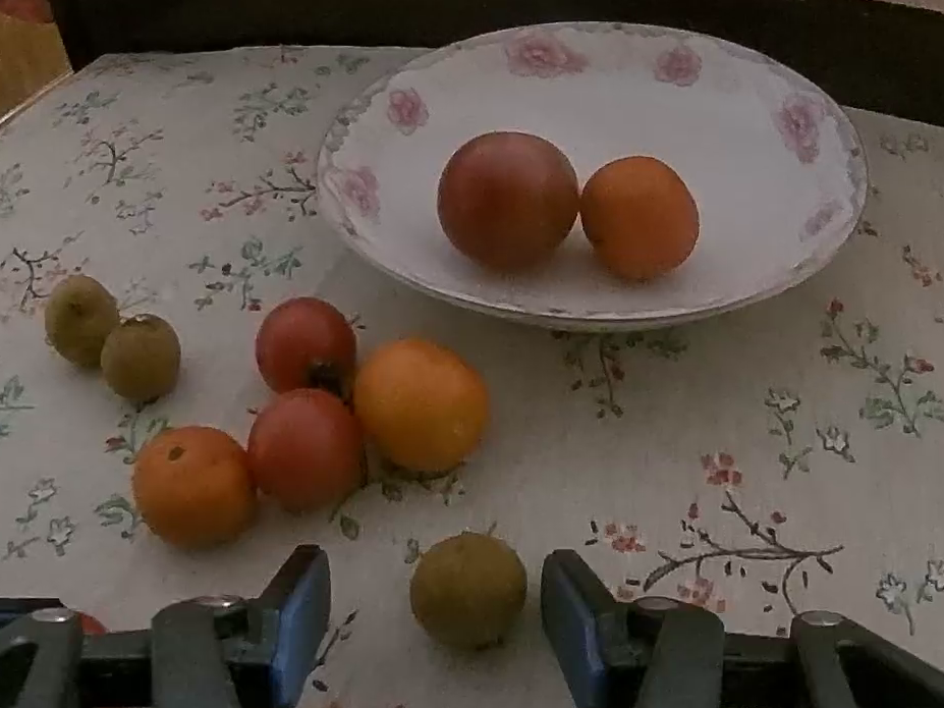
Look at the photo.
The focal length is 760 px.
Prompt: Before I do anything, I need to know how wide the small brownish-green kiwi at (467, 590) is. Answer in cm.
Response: About 2.4cm across.

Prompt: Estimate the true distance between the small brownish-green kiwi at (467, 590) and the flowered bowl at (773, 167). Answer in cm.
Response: Around 18.6cm.

